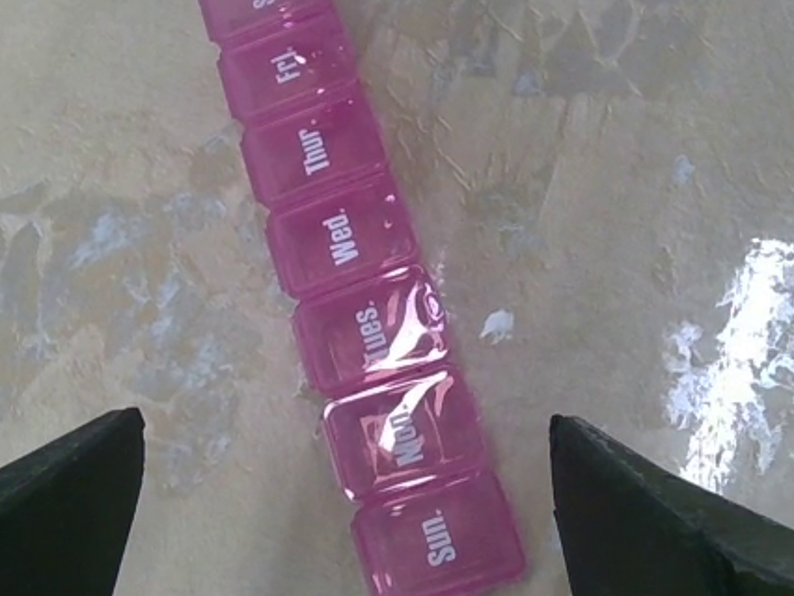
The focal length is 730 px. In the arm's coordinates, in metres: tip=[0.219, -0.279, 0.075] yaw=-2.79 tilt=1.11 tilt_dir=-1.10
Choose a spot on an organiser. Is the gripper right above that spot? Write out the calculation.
Organiser: pixel (433, 522)
Spot straight below the gripper: (385, 453)
Offset right in the picture ≈ 0.012 m
Offset up in the picture ≈ -0.017 m
Picture right, in the arm's axes = (cos(yaw), sin(yaw)) = (cos(-2.79), sin(-2.79)) = (-0.939, -0.344)
Picture up, in the arm's axes = (-sin(yaw), cos(yaw)) = (0.344, -0.939)
Move = offset right × picture right + offset up × picture up = 0.012 × (-0.939, -0.344) + (-0.017) × (0.344, -0.939) = (-0.017, 0.012) m
Goal = tip + move = (0.219, -0.279) + (-0.017, 0.012) = (0.202, -0.267) m
Distance to move = √((-0.017)² + 0.012²) = 0.021 m
Lined up (within 0.02 m)? 0.021 ≥ 0.02, so no
